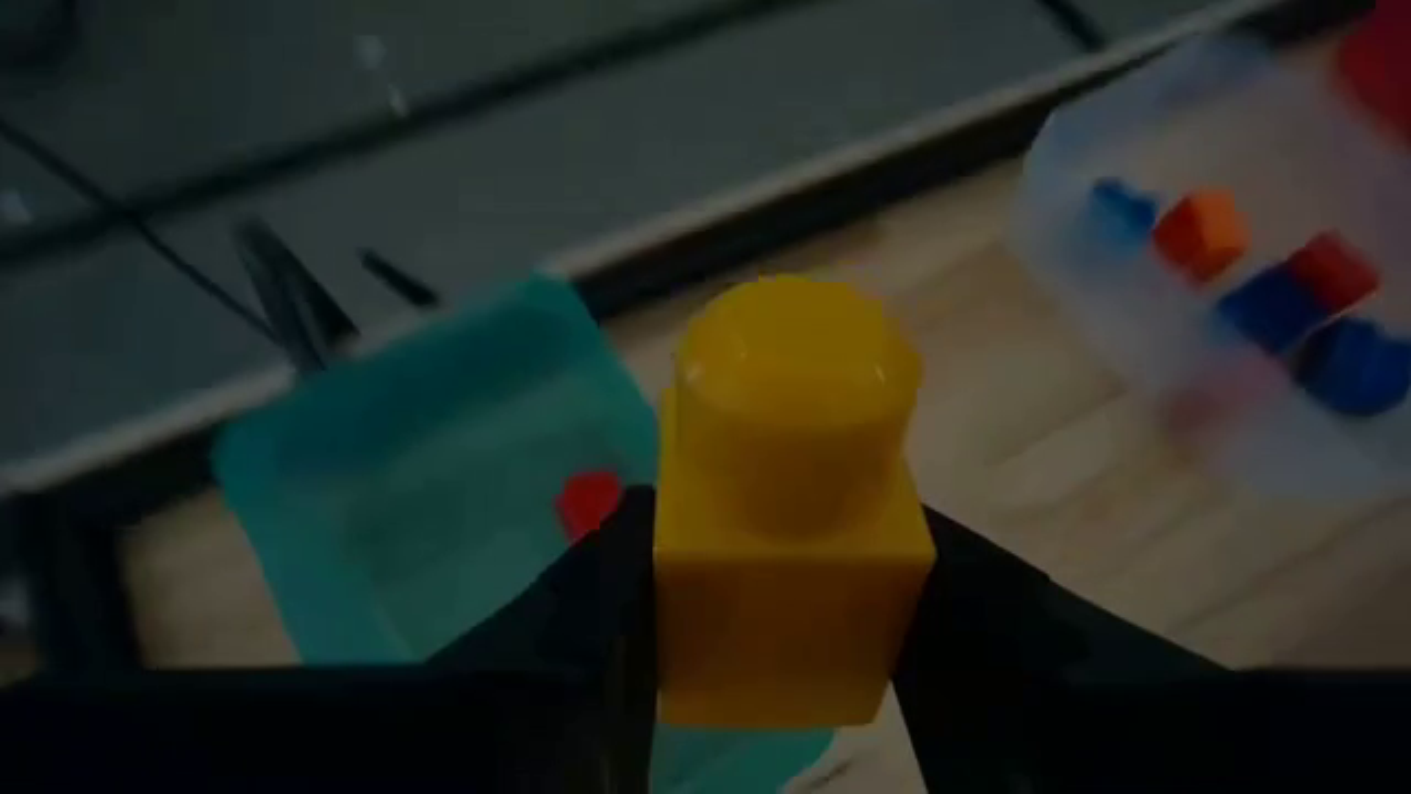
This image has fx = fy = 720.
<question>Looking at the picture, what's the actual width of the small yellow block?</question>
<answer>Approx. 0.030m.</answer>
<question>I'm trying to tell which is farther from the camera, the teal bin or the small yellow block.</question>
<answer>The teal bin.</answer>
